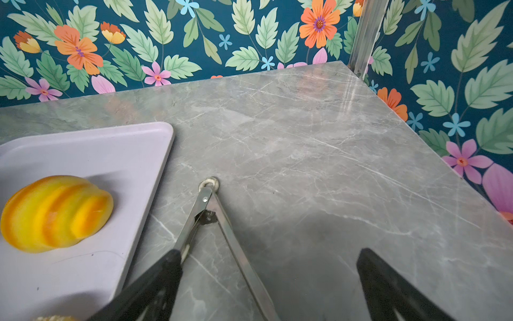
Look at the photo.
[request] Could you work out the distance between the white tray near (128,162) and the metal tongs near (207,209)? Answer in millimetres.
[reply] 149 mm
